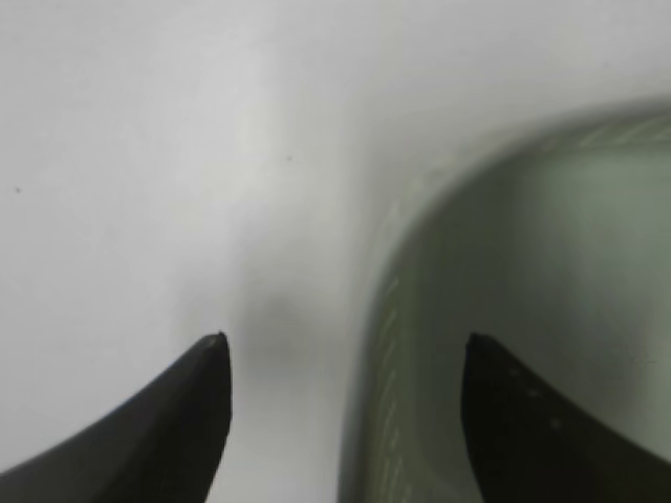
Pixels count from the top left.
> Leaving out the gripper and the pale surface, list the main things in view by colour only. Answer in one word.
Green
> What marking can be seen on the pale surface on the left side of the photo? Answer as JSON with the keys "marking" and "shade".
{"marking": "small specks", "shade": "dark"}
> how far away is the point at [503, 284] from the camera in this shot
Roughly is fine.
163 millimetres
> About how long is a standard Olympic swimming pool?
50 metres
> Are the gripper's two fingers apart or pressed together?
The two fingers are apart.
> how about the surface at [499, 323], is it farther than 220 millimetres from the camera
no
> What's the camera depth reading for the surface at [654, 270]? Roughly is fine.
159 millimetres
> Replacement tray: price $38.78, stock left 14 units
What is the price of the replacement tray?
The replacement tray costs $38.78.
